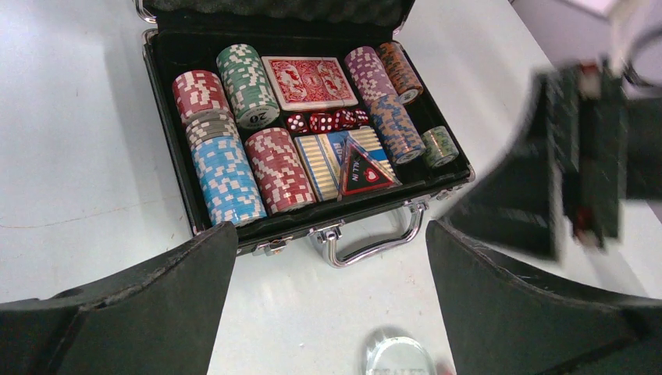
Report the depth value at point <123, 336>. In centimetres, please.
~7.0 cm
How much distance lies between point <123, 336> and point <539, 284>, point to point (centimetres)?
~9.2 cm
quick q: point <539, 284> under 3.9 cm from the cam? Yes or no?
No
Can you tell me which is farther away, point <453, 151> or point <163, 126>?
Point <453, 151>
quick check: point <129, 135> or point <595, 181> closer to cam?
Point <595, 181>
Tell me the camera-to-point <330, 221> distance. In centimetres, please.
~27.4 cm
